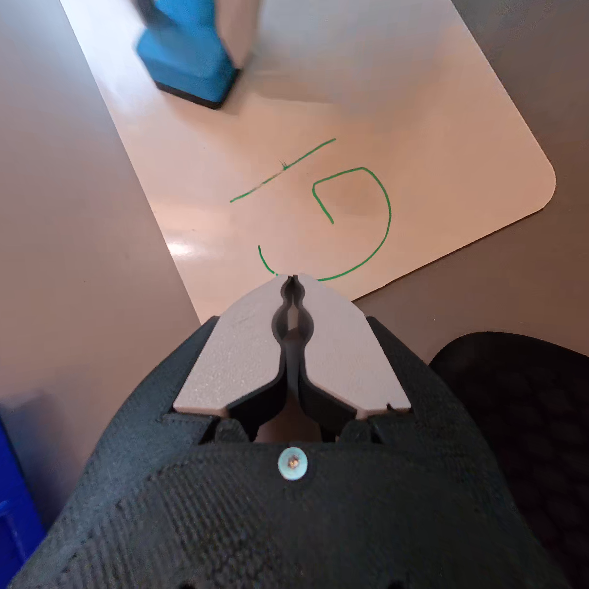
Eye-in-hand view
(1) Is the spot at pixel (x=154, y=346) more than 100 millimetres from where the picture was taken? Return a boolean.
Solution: true
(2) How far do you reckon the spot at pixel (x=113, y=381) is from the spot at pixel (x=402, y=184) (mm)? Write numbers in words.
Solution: two hundred ten millimetres
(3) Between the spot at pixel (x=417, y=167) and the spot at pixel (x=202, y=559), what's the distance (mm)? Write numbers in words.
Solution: one hundred eighty-nine millimetres
